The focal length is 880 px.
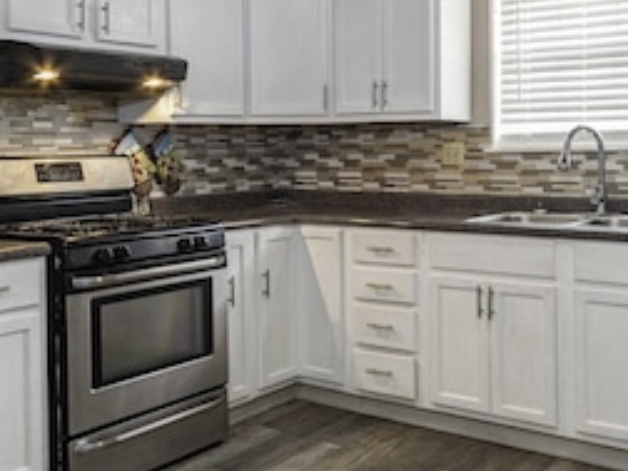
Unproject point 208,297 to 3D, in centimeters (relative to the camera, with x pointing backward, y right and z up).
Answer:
(-337, -40, -23)

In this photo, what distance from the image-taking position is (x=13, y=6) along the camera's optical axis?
3.04 meters

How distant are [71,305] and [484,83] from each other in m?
2.08

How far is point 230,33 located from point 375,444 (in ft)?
6.17

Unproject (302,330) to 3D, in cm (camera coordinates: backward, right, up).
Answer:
(-391, -5, -41)

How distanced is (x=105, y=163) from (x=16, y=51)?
826 millimetres

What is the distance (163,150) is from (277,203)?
78 centimetres

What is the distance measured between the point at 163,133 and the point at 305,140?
0.84 metres

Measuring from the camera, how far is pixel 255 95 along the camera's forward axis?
406cm

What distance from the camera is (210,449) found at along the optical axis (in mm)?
3435

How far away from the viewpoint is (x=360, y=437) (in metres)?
3.57

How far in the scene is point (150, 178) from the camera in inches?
155

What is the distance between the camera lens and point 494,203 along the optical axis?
3887mm

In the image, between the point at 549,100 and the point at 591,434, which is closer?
the point at 591,434

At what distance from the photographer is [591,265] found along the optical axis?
308 centimetres

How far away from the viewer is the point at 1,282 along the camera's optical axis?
2.72m

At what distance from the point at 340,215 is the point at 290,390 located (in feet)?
2.67

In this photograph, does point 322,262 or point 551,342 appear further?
point 322,262

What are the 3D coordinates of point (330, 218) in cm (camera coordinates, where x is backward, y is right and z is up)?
(-377, 7, 8)

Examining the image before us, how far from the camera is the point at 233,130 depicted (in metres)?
4.39

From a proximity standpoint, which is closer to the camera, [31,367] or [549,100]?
[31,367]
